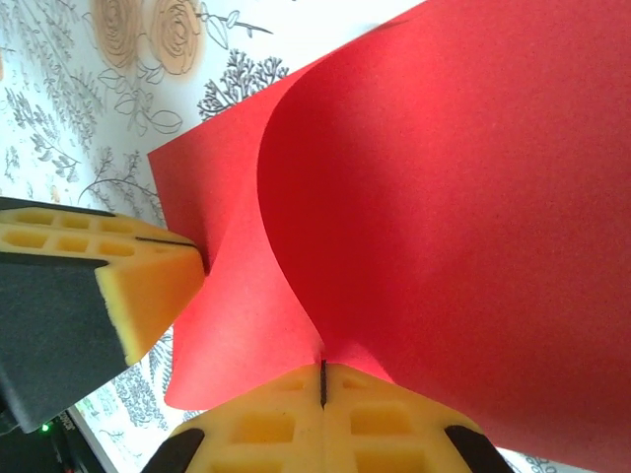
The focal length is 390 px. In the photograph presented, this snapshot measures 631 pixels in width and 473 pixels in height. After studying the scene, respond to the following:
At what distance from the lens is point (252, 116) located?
11.0cm

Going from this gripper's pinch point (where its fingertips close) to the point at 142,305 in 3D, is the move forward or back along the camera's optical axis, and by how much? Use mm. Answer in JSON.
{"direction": "forward", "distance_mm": 24}

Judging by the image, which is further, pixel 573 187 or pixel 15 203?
pixel 15 203

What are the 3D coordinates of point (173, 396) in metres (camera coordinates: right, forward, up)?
(-0.067, 0.176, -0.074)

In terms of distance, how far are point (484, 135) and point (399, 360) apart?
0.06 meters

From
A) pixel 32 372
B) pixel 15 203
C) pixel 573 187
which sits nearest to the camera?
pixel 573 187

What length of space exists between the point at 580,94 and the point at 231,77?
0.290 ft

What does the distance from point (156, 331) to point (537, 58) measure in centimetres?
12.3

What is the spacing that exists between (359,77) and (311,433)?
7.1 centimetres

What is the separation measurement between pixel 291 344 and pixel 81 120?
0.16 meters

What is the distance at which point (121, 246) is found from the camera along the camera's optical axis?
12.3 cm

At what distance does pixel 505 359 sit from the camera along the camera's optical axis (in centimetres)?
7.9

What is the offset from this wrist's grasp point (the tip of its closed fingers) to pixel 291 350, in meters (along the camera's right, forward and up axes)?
(-0.009, 0.021, 0.002)

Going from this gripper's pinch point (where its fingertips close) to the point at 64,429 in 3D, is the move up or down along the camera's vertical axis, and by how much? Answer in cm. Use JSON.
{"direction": "down", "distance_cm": 14.6}

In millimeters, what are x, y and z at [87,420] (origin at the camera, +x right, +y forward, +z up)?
(-199, 327, -158)

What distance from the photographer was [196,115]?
0.13 m

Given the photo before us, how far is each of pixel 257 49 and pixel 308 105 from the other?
27mm

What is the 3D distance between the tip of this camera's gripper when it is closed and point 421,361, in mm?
24

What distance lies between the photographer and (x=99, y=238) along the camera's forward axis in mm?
122

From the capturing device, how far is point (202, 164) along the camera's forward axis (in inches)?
5.16

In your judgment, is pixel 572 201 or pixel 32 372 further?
pixel 32 372

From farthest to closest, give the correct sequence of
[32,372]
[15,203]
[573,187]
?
[15,203]
[32,372]
[573,187]

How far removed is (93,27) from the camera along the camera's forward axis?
0.16 m

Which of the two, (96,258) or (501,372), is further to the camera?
(96,258)

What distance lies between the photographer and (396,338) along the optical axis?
94mm

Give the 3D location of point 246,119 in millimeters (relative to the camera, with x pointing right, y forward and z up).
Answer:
(-21, 112, 34)

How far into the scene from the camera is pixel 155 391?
210mm
